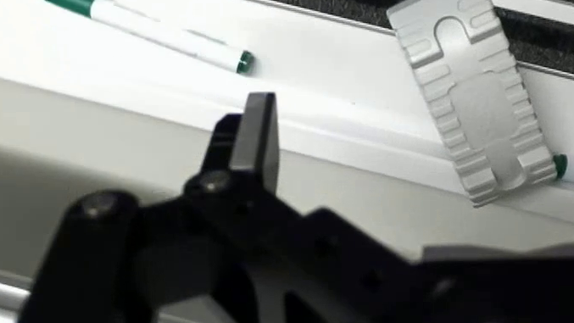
Estimate how far from the lens the green-capped marker at (152, 32) is.
0.37m.

Estimate how far from the lens point (375, 47) is.
0.35m.

Estimate how far from the lens point (539, 23) is.
0.97m.

Estimate how far from the lens point (267, 74) is.
0.37m.

